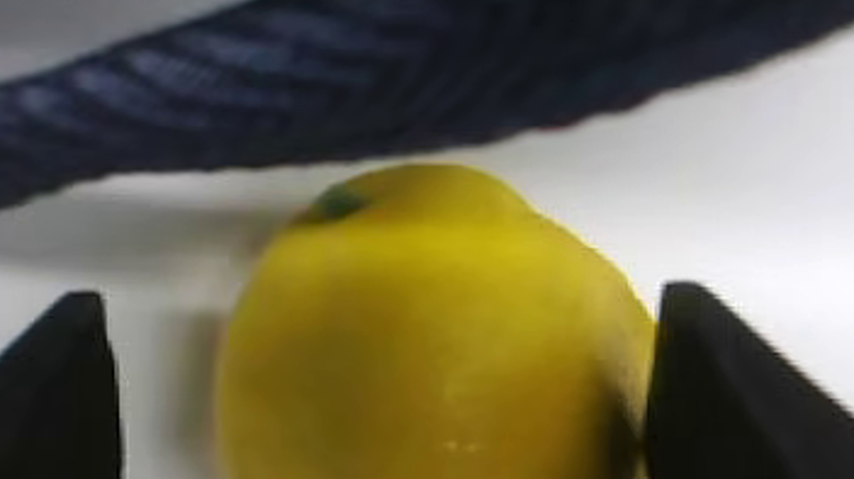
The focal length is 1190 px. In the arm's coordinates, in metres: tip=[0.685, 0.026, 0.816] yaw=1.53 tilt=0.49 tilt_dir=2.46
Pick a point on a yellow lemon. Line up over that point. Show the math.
Yellow lemon: at (434, 436)
Spot straight below the gripper: (379, 372)
Offset right in the picture: about 0.002 m
Offset up in the picture: about -0.005 m
Picture right, in the arm's axes = (cos(yaw), sin(yaw)) = (cos(1.53), sin(1.53)) = (0.041, 0.999)
Picture up, in the arm's axes = (-sin(yaw), cos(yaw)) = (-0.999, 0.041)
Move = offset right * picture right + offset up * picture up = 0.002 * (0.041, 0.999) + (-0.005) * (-0.999, 0.041) = (0.005, 0.002) m
Target = tip + move = (0.685, 0.026) + (0.005, 0.002) = (0.690, 0.028) m
Distance to move = sqrt(0.005^2 + 0.002^2) = 0.005 m
Lined up to begin with (within 0.02 m)? 0.005 < 0.02, so yes
